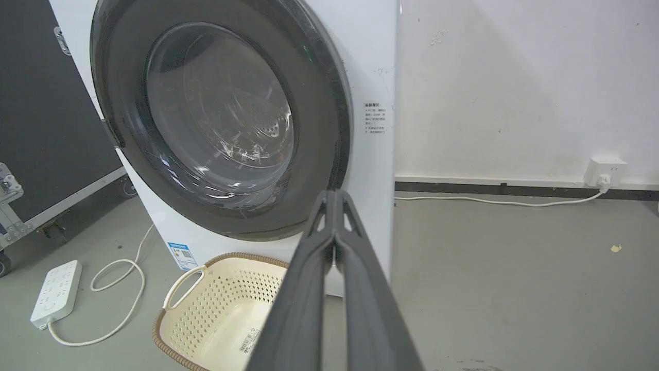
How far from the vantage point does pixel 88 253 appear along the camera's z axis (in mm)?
930

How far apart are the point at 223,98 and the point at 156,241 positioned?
0.757 m

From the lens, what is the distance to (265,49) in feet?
1.152

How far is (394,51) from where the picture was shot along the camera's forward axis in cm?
32.5

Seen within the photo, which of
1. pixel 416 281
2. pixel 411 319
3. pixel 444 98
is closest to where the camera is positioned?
pixel 411 319

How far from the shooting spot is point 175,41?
16.24 inches

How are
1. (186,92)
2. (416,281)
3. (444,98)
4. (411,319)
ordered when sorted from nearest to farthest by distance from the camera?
(186,92) → (411,319) → (416,281) → (444,98)

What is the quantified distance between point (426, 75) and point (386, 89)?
1.852ft

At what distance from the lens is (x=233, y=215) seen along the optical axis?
0.513 metres

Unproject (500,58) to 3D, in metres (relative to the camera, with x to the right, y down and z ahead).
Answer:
(0.517, -0.378, 0.731)

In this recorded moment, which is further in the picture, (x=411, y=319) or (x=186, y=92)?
(x=411, y=319)

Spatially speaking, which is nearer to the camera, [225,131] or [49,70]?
[225,131]

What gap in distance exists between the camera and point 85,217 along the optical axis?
1.168 metres

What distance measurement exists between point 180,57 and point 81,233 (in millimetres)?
1108

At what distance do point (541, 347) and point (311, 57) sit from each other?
711 mm

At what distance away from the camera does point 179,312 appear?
532 millimetres

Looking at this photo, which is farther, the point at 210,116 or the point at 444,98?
the point at 444,98

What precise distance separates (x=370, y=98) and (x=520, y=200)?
857 millimetres

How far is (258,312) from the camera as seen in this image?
2.110 ft

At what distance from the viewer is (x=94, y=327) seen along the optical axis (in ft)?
2.130

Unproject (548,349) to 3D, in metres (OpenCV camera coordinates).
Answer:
(0.460, 0.341, 0.495)

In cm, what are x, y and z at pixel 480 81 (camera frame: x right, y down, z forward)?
(47.8, -32.5, 77.5)

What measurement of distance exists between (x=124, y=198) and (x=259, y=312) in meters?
1.124
